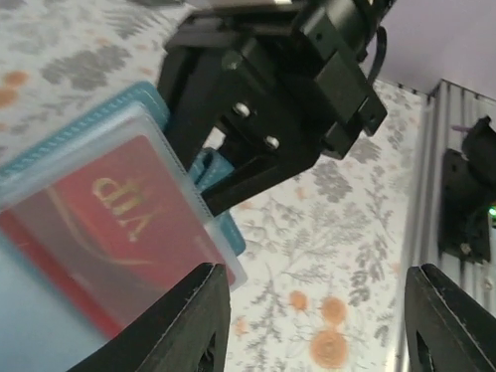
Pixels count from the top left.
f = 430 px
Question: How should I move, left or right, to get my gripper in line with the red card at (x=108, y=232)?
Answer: left

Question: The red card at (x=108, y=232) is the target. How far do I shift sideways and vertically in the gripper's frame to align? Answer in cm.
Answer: left: 7.5 centimeters; down: 2.6 centimeters

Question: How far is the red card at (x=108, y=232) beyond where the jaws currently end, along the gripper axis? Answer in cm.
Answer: 5.1 centimeters

